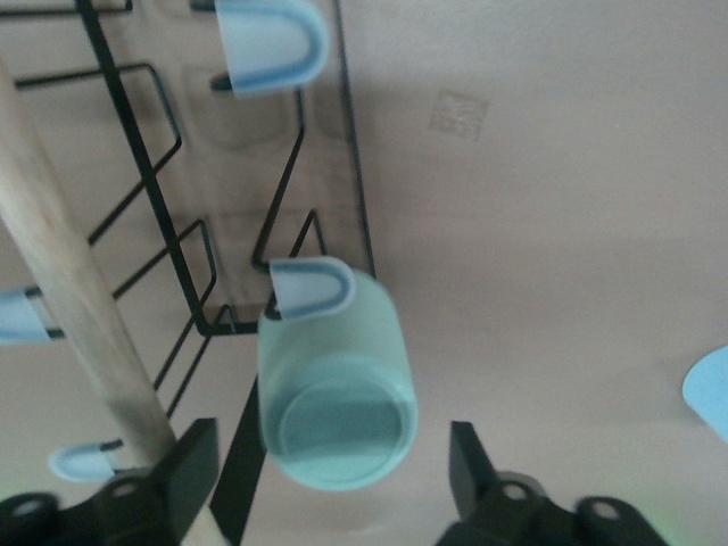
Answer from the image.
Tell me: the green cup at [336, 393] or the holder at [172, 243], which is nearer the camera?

the green cup

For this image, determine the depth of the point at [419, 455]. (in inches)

The camera is 15.3 inches from the point at [419, 455].

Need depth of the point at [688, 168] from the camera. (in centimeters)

26.1 centimeters or so.

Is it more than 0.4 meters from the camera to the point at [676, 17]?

no

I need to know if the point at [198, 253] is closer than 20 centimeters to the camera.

no

